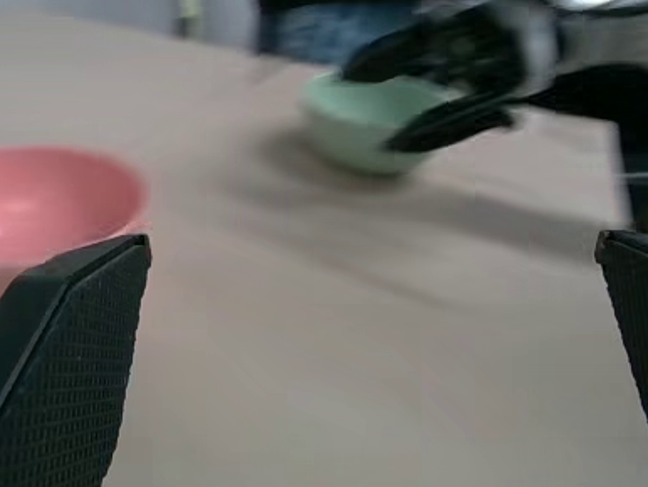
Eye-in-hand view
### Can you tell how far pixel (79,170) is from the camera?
Roughly 0.414 m from the viewpoint.

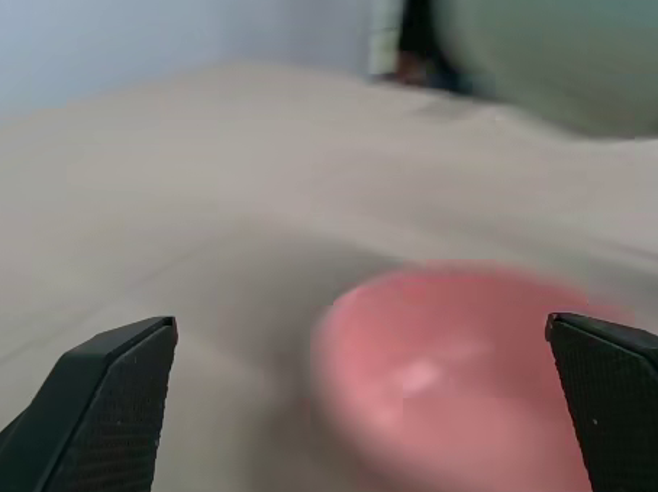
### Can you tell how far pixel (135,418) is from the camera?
Roughly 0.077 m from the viewpoint.

